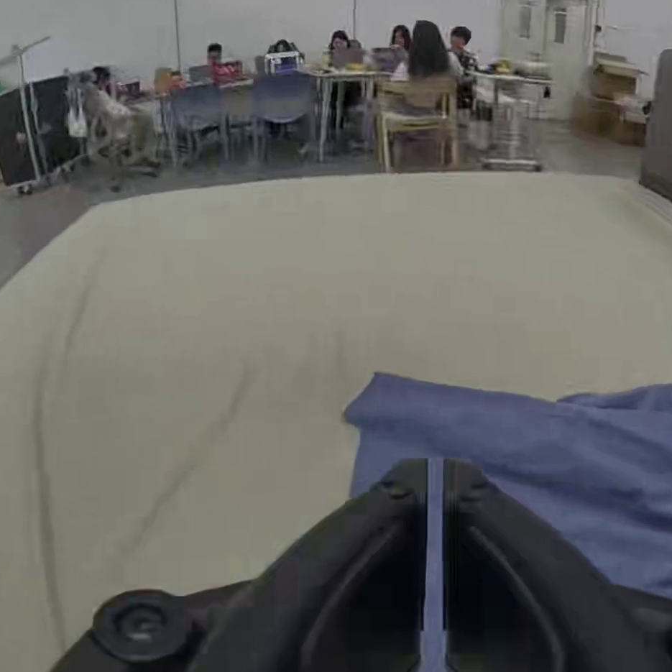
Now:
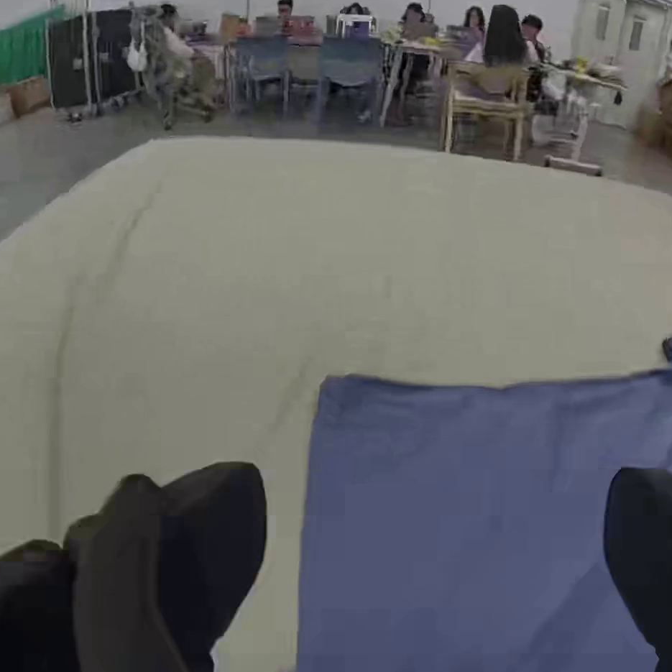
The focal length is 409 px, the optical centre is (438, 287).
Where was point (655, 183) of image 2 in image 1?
[598, 168]
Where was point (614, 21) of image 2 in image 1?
[536, 17]
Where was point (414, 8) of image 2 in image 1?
[339, 36]
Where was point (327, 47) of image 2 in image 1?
[259, 87]
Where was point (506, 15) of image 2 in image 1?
[427, 29]
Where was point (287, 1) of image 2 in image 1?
[215, 48]
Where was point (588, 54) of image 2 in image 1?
[513, 54]
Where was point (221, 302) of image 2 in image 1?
[174, 346]
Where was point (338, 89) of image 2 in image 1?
[275, 127]
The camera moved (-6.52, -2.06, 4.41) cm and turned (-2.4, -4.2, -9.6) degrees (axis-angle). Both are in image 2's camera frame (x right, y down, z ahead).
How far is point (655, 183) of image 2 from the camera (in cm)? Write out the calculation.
In image 1: (598, 168)
Lens distortion: too large to triangulate
Estimated depth ≈ 344.6 cm
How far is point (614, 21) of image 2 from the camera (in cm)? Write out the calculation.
In image 1: (536, 17)
Lens distortion: too large to triangulate
Estimated depth ≈ 490.2 cm
